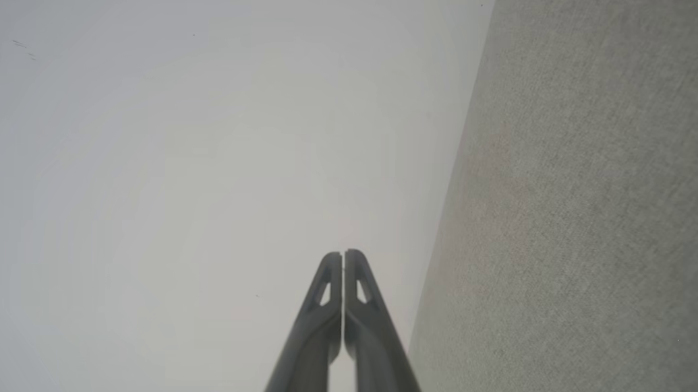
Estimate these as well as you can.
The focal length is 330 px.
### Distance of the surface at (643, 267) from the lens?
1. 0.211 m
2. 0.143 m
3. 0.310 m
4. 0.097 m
2.

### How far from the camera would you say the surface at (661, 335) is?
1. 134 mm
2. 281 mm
1.

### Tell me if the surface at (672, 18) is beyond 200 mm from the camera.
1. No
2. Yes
1.

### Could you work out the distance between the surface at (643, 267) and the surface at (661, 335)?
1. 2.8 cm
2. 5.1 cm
1.

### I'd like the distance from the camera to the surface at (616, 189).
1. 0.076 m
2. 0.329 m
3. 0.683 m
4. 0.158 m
4.

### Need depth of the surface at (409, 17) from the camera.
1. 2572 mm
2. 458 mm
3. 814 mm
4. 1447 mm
2.

